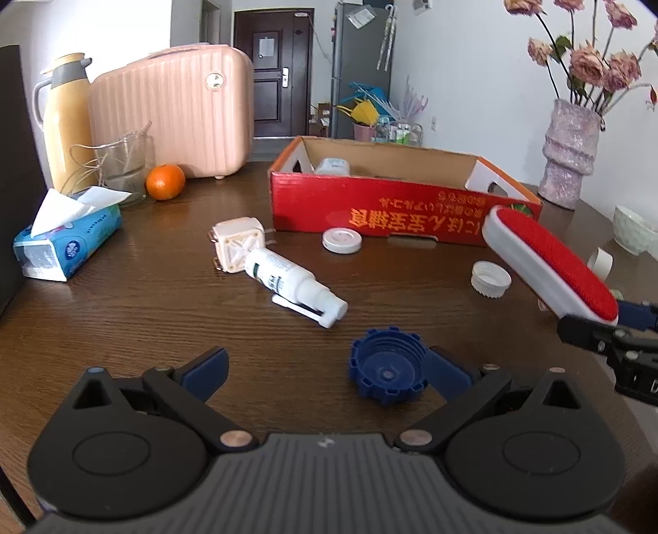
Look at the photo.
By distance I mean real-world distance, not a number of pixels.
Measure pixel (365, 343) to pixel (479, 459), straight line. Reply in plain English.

As the crow flies, pixel (365, 343) to pixel (479, 459) is 0.14 m.

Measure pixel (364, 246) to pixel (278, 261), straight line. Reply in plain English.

As the crow flies, pixel (364, 246) to pixel (278, 261) is 0.12 m.

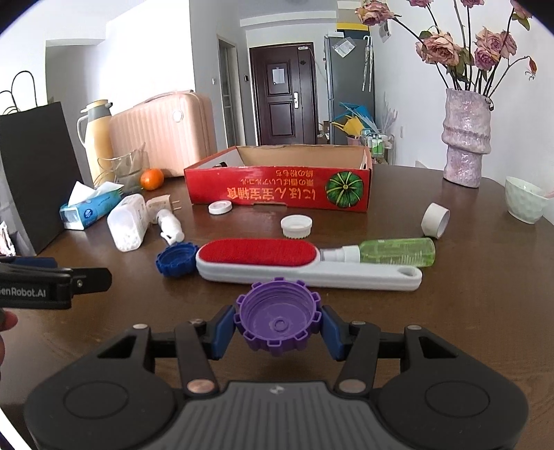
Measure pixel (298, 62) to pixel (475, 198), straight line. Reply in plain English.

As the crow flies, pixel (298, 62) to pixel (475, 198) is 4.65 m.

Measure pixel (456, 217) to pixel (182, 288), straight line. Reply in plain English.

As the crow flies, pixel (456, 217) to pixel (182, 288) is 0.43 m.

